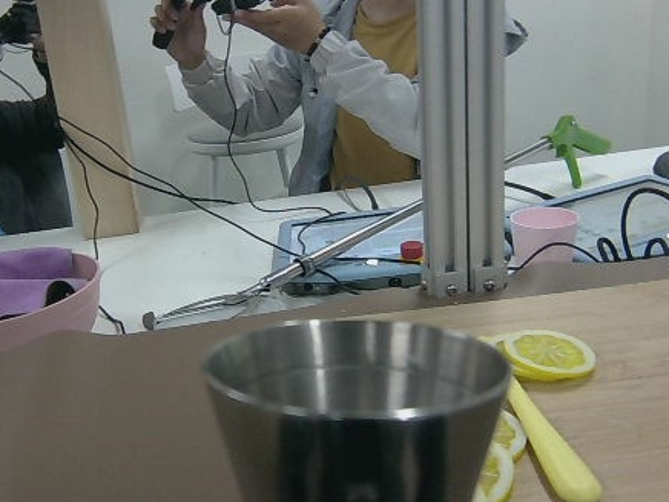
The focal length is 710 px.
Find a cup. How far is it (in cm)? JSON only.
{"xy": [358, 426], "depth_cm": 14.2}
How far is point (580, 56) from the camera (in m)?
2.52
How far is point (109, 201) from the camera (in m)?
1.17
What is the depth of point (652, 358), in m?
0.46
